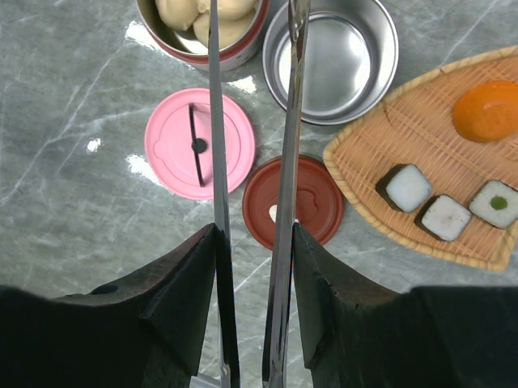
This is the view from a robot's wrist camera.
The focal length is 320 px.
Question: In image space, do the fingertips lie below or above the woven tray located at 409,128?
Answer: Below

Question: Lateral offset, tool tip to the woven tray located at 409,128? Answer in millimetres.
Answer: Right 157 mm

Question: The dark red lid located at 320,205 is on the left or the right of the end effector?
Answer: Right

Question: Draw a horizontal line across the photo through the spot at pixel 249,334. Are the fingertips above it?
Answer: Yes

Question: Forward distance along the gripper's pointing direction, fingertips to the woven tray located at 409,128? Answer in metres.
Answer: 0.187 m

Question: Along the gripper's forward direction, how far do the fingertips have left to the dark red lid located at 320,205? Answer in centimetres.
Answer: 13.6 cm

